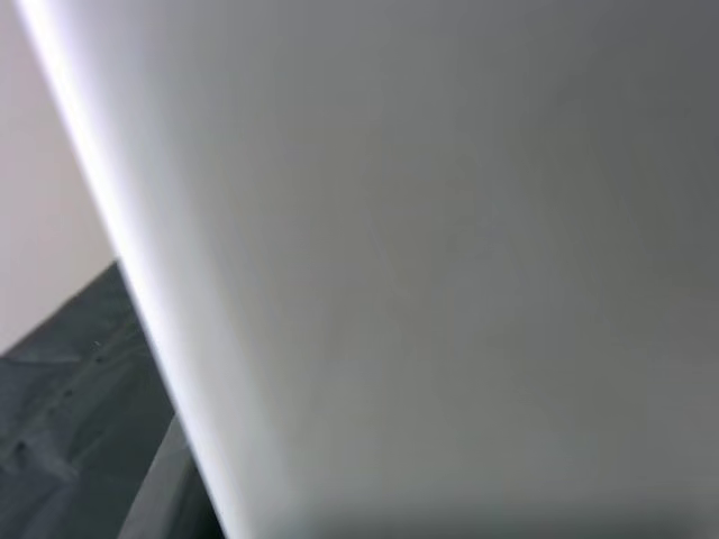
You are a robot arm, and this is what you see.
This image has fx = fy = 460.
How far away from the viewer does point [314, 79] sit?
1. 6.2 cm
2. 11.8 cm
3. 3.3 cm
Answer: 1
Based on this photo, what's the distance between point [430, 113] and point [314, 79]?
1. 1.7 cm
2. 3.6 cm
Answer: 1
Camera distance of point [314, 275]?
1. 0.8 cm
2. 3.3 cm
3. 1.7 cm
4. 6.7 cm
Answer: 4
What depth would a depth sensor at the camera report for point [430, 113]?
1. 6.0 cm
2. 13.2 cm
3. 1.2 cm
4. 2.7 cm
Answer: 1
Depth estimate for point [464, 253], please.
1. 29.4 cm
2. 6.3 cm
3. 13.6 cm
Answer: 2
how far apart point [464, 253] and point [314, 275]
Answer: 2.2 cm
Looking at this photo, what's the depth of point [695, 332]?
1. 10.9 cm
2. 6.1 cm
3. 19.2 cm
Answer: 2
Where along the depth axis is point [278, 273], counting from the camera?
1. 2.4 cm
2. 6.8 cm
3. 4.0 cm
Answer: 2
